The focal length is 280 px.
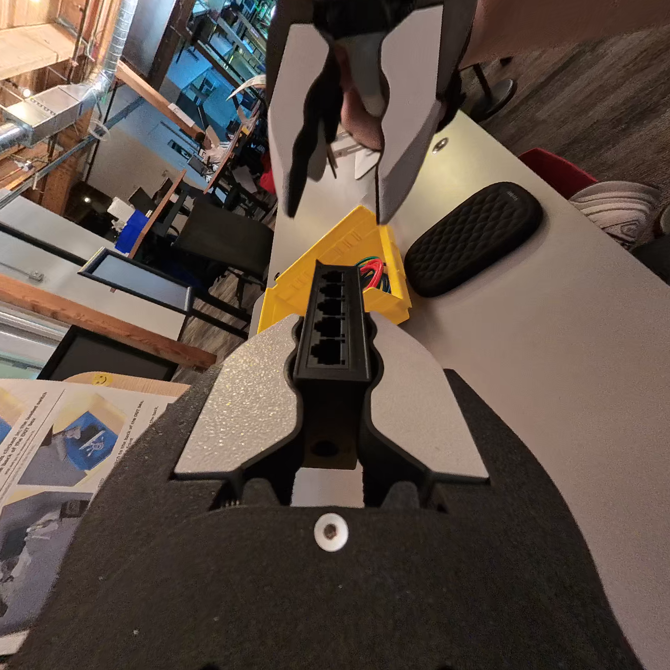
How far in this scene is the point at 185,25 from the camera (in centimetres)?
469.5

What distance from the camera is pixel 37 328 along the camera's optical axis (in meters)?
3.615

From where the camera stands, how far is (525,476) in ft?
0.206

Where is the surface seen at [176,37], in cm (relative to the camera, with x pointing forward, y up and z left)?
(475.2, 503.5, 267.6)

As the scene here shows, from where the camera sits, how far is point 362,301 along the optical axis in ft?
0.399

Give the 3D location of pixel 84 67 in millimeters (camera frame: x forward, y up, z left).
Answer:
(4340, 4130, 3871)

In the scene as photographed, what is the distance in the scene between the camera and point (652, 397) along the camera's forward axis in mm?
218

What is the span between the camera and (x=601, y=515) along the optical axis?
211 millimetres

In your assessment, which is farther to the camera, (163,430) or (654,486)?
(654,486)

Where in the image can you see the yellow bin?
[296, 292]

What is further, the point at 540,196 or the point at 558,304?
the point at 540,196

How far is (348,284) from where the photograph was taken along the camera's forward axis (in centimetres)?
13.2

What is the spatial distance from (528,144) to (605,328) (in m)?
1.526

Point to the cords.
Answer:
[373,270]

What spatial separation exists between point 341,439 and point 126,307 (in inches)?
226.61

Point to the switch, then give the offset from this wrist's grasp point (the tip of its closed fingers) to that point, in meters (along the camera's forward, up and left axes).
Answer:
[335, 326], offset (-0.033, -0.005, -0.001)

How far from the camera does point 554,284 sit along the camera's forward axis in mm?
305

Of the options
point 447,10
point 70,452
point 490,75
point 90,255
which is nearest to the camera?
point 447,10

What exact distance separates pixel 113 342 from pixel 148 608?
3.524 feet

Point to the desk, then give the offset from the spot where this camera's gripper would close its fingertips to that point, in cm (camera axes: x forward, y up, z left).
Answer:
[526,362], offset (14.8, -3.7, -20.0)

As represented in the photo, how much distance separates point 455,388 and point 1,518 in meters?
0.512
